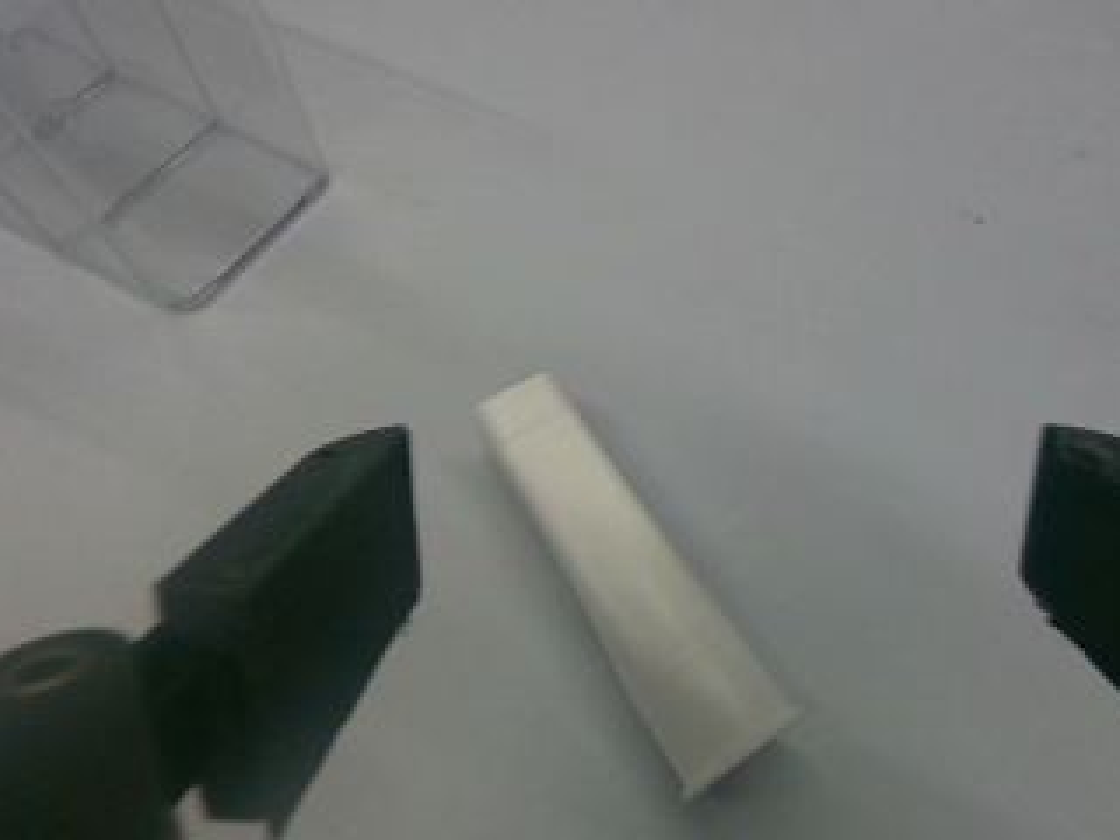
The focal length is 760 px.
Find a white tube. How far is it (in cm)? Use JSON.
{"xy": [628, 586], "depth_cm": 14.7}
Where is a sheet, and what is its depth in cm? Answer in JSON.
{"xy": [890, 225], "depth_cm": 22.4}
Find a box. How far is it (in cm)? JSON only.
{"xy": [138, 159], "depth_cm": 21.9}
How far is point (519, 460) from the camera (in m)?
0.160
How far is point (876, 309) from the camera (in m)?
0.209
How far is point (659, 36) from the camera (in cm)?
25.9
